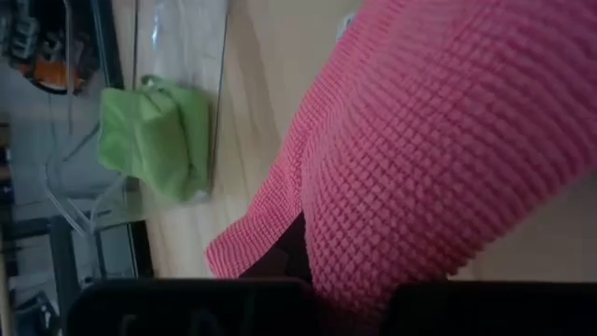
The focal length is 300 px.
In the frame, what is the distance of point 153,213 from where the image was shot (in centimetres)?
39.1

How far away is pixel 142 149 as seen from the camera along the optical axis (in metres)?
0.257

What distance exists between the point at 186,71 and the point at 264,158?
6.06 inches

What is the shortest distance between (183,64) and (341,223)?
0.324m

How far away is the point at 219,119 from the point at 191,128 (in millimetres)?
27

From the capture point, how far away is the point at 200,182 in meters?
0.292

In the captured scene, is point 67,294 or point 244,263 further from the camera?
point 67,294

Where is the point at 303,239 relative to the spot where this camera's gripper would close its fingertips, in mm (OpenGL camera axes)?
(-9, 2, 34)

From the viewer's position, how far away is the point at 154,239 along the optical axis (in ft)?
1.288

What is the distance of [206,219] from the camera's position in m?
0.309

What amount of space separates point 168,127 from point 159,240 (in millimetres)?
185

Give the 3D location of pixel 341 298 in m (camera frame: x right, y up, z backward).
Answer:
(0.008, -0.026, -0.061)

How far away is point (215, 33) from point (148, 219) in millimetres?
258

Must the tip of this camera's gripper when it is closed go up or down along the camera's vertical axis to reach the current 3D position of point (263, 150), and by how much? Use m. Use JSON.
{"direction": "up", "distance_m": 0.036}

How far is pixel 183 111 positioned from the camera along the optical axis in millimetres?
279

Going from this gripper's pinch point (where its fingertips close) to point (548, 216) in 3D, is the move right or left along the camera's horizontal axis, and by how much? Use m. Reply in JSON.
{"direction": "right", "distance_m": 0.100}

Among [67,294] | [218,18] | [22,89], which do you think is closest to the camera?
[218,18]

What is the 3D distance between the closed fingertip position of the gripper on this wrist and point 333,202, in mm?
47

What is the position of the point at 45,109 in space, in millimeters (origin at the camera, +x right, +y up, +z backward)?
(-3190, 761, -3729)

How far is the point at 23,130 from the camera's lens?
4.080m

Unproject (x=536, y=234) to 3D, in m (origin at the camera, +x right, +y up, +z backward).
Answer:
(0.107, -0.029, -0.136)

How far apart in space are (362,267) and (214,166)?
25.9cm

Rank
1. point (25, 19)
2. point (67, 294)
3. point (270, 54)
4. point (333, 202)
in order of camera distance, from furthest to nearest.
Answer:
point (25, 19), point (67, 294), point (270, 54), point (333, 202)

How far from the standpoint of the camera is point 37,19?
2334 mm

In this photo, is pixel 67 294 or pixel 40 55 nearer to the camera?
pixel 67 294

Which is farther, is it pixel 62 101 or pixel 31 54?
pixel 62 101

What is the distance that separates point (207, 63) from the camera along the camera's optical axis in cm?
29.7
